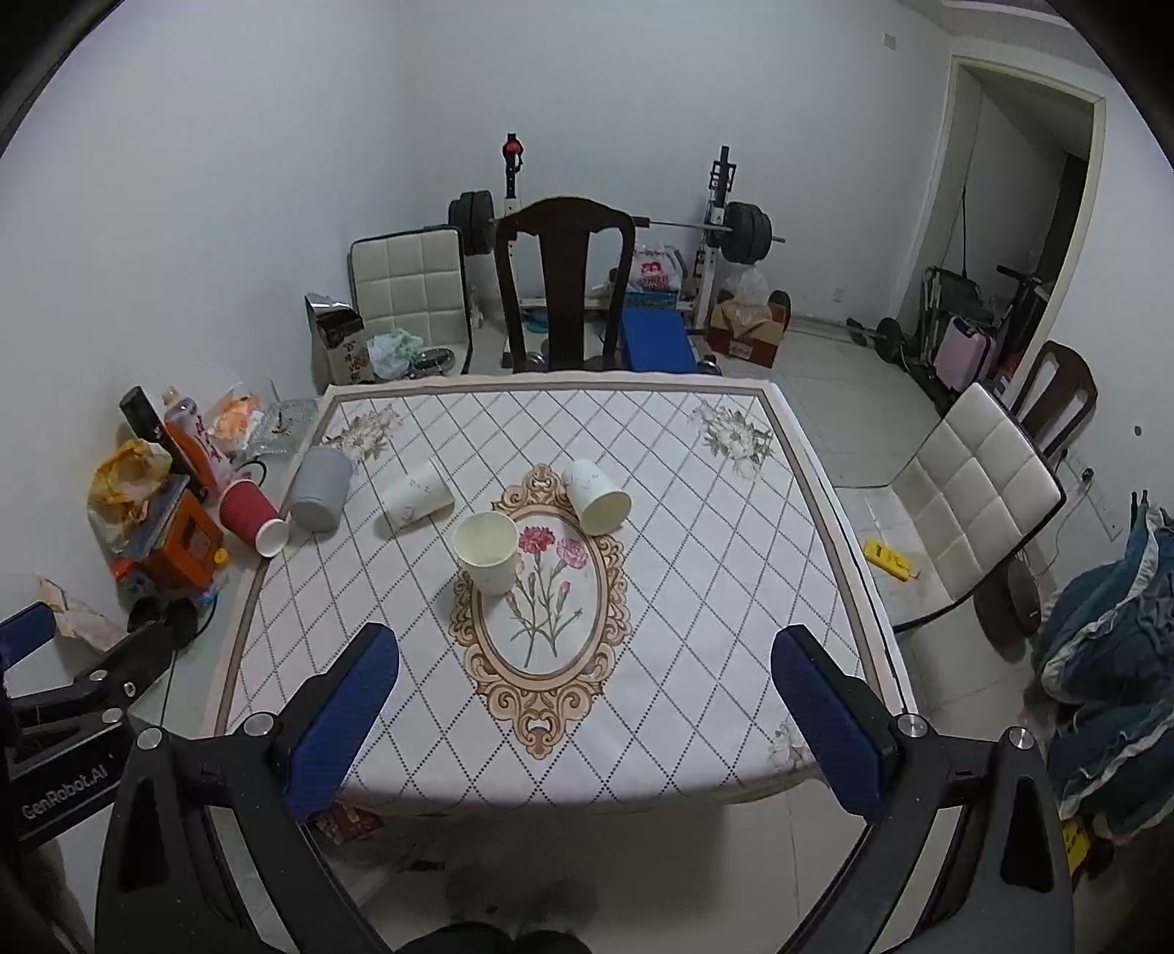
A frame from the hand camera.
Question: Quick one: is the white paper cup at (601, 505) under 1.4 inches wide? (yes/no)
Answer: no

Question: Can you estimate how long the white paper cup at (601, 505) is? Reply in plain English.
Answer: Around 4.1 inches, longest side.

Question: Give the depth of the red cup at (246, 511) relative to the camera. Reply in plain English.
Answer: The depth is 20.6 inches.

